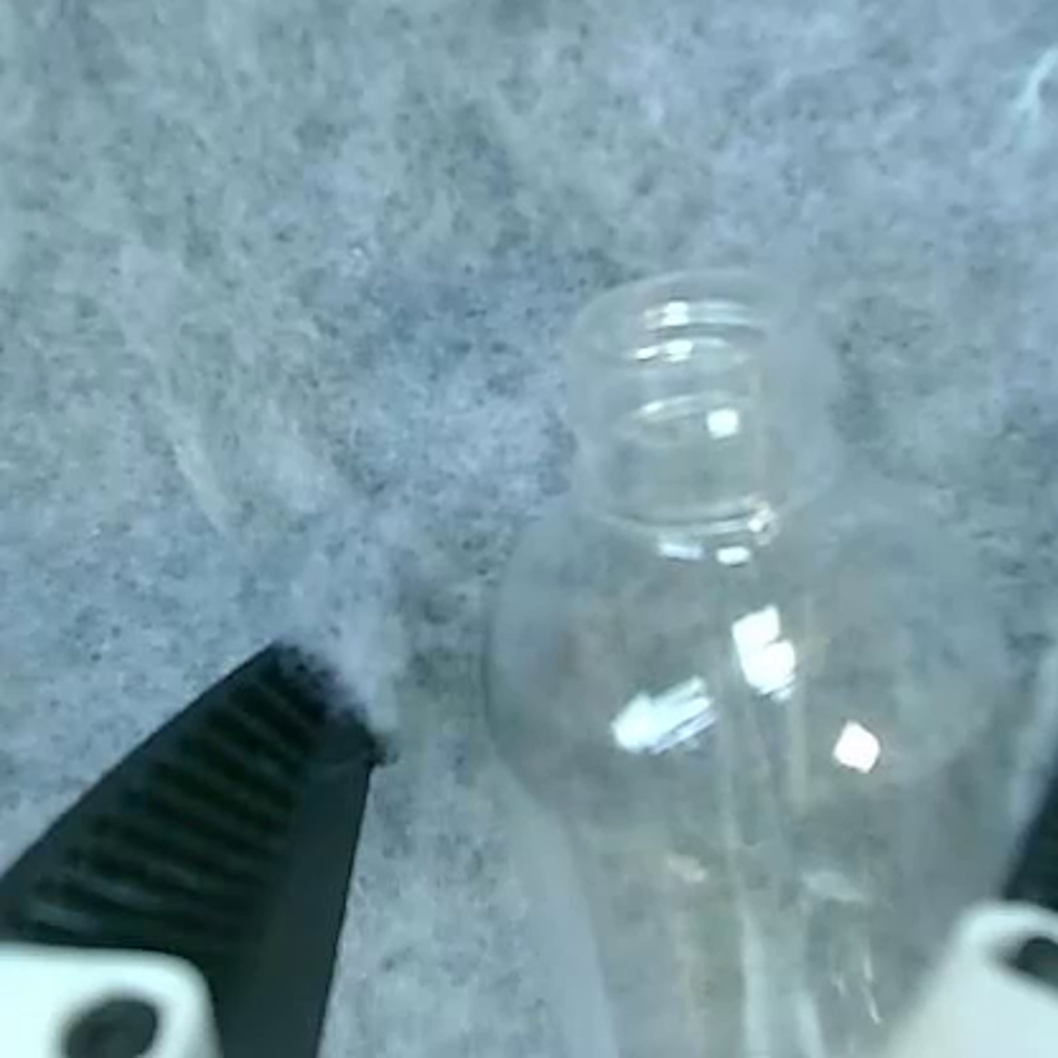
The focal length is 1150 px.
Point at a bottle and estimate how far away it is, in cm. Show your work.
Position in the image: (754, 682)
Edges: (487, 665), (1008, 665)
Apparent span = 1008 - 487 = 521 px
Real span: about 5.1 cm
Distance = focal length * real span / apparent span = 1150 * 5.1 / 521 = 11.3 cm
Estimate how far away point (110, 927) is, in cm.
8.3
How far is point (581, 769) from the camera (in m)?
0.116
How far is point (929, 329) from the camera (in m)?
0.102
